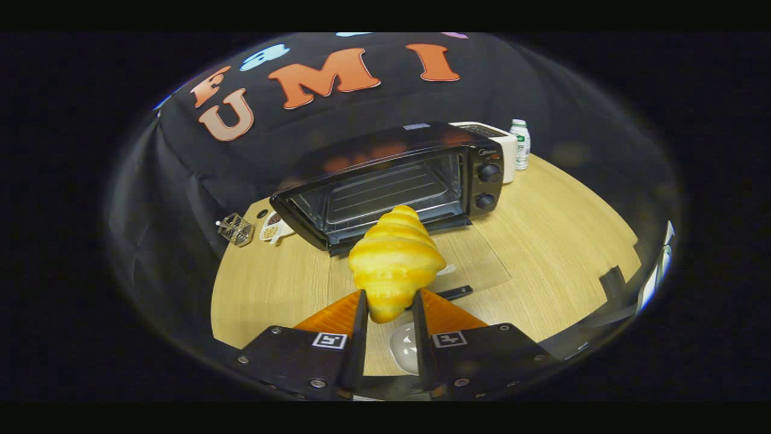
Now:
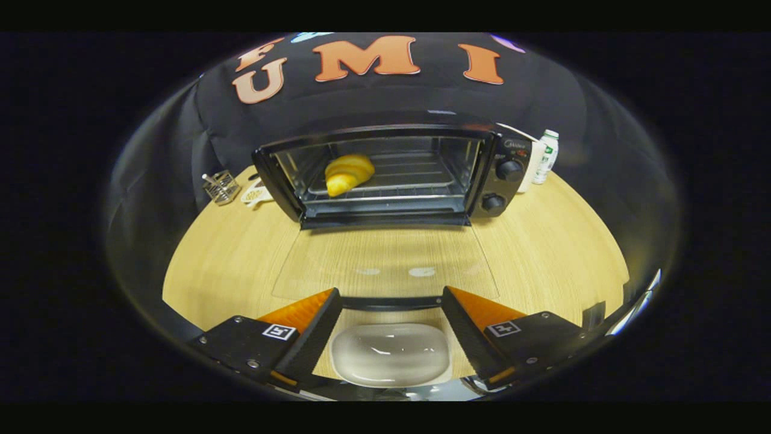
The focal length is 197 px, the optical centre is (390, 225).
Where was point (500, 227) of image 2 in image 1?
[498, 218]
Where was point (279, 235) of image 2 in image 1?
[311, 264]
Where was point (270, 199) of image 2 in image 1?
[288, 233]
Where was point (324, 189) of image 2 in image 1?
[340, 219]
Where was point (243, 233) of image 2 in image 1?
[273, 270]
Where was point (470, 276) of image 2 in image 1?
[484, 266]
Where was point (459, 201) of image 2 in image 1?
[457, 205]
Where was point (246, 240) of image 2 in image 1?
[278, 276]
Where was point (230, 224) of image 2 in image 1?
[256, 264]
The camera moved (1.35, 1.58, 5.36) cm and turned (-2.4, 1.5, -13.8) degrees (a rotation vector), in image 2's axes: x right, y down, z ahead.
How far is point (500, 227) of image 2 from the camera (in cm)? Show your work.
Same point in image 1: (498, 218)
Lens distortion: too large to triangulate
Depth ~ 32.2 cm
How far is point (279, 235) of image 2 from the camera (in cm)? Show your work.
Same point in image 1: (311, 264)
Lens distortion: too large to triangulate
Depth ~ 34.2 cm
